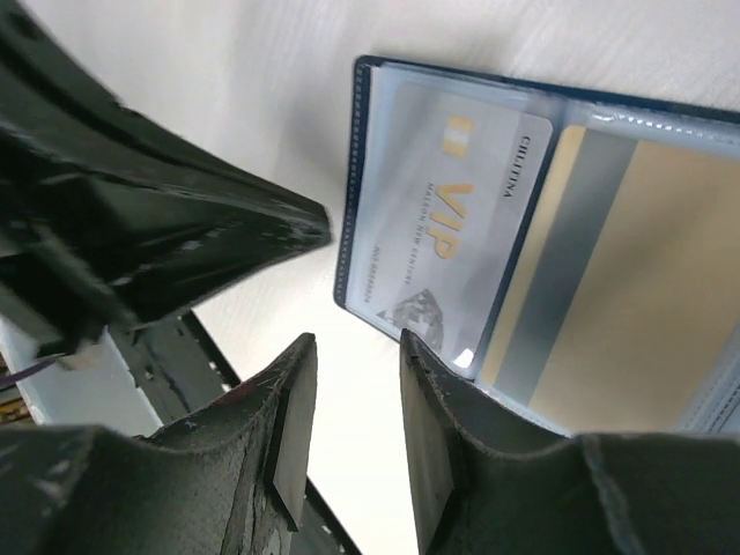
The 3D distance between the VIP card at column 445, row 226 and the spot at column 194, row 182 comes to 3 in.
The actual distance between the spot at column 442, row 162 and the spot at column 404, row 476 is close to 6 in.
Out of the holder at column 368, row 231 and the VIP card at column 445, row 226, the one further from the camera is the holder.
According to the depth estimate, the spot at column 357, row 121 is 7 in from the camera.
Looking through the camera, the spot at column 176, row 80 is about 10 in away.
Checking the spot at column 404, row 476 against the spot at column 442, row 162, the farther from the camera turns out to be the spot at column 404, row 476.
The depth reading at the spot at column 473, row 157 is 6 in.
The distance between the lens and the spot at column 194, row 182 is 6 in.
